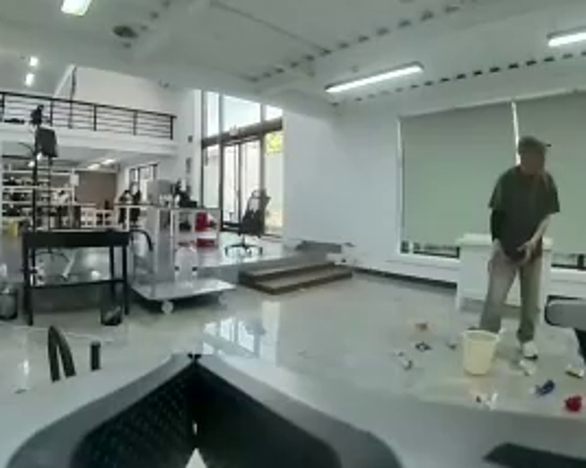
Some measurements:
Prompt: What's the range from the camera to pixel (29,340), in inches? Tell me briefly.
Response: The range from the camera to pixel (29,340) is 80.7 in.

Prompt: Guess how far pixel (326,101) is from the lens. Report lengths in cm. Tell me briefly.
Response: The estimated depth of pixel (326,101) from the camera is 557.0 cm.

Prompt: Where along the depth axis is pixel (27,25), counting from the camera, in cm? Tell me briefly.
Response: The range from the camera to pixel (27,25) is 208.1 cm.

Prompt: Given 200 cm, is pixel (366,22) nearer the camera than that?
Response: no

